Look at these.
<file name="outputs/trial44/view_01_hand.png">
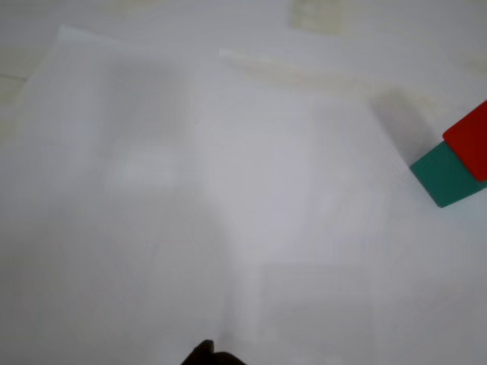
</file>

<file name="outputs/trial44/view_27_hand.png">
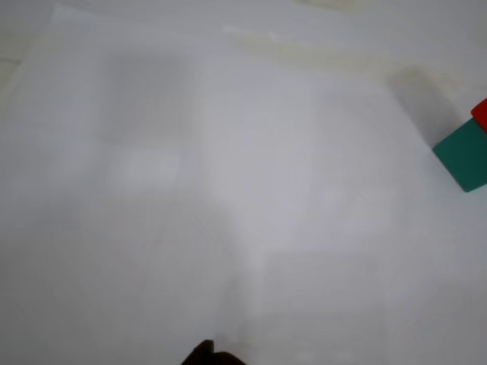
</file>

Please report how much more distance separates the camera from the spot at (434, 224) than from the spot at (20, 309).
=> 49 mm
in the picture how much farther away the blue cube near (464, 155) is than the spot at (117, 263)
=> 40 mm
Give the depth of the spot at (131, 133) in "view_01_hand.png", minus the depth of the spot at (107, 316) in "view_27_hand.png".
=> 79 mm
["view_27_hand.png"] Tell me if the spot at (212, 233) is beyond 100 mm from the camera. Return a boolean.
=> true
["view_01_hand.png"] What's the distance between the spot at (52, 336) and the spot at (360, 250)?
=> 224 mm
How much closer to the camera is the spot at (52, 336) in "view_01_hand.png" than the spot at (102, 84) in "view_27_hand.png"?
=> 44 mm
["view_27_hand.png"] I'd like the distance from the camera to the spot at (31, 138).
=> 194 mm
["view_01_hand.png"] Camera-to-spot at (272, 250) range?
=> 198 mm
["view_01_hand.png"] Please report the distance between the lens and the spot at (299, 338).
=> 175 mm
